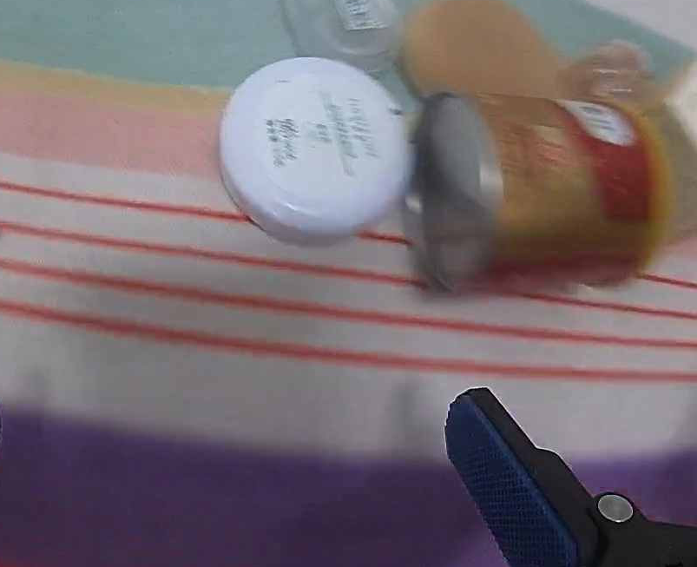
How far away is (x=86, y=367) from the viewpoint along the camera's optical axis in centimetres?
13.4

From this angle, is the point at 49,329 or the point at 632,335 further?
the point at 632,335

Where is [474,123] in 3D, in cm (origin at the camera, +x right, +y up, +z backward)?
(3.1, 3.7, -12.1)

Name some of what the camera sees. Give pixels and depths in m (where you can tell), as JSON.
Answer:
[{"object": "white round lid", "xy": [317, 154], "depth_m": 0.147}, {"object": "tan disc", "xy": [477, 45], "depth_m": 0.179}, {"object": "small clear case", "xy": [343, 2]}, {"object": "striped cloth", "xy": [139, 349], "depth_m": 0.138}]

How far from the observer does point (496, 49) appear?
7.12 inches

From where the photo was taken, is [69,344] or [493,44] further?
[493,44]

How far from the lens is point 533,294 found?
0.562ft

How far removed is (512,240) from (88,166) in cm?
12.1

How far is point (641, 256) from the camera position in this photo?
133 millimetres

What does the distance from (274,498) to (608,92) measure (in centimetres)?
18.5

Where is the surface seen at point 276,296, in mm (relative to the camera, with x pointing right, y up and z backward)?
(-20, -4, -151)

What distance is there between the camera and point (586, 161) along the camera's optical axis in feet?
0.395

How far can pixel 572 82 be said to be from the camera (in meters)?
0.185

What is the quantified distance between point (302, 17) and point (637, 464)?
0.202 metres

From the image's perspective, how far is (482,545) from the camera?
0.152m

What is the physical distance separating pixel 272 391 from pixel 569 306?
0.104 metres

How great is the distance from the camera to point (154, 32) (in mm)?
158

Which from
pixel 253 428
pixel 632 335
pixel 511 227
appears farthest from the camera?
pixel 632 335
